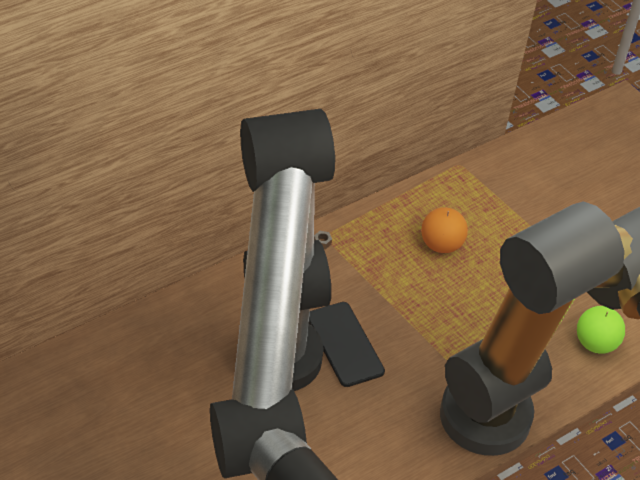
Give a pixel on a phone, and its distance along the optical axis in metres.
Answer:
[346, 344], 1.931 metres

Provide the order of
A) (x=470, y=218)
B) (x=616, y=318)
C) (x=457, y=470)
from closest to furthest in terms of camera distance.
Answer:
(x=457, y=470) → (x=616, y=318) → (x=470, y=218)

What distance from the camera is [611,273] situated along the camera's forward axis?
5.076 feet

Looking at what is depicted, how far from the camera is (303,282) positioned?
68.27 inches

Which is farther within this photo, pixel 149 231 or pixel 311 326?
pixel 149 231

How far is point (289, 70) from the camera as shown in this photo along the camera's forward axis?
2247 mm

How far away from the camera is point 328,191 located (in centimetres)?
256.3

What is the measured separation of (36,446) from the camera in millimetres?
1788

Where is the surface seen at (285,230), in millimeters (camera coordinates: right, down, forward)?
(-42, -12, 1598)

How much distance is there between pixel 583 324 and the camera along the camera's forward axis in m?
1.935

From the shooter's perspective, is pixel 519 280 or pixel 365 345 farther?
pixel 365 345

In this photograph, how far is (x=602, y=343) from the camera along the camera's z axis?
75.66 inches

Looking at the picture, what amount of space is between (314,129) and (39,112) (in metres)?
0.554

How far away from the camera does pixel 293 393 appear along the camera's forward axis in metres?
1.589

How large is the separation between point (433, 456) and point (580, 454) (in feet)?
3.393

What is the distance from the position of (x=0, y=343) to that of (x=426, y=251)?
0.779 metres

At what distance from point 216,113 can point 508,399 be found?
2.513 ft

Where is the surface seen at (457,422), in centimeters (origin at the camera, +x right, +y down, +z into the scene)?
(19.3, 25.6, 182.0)
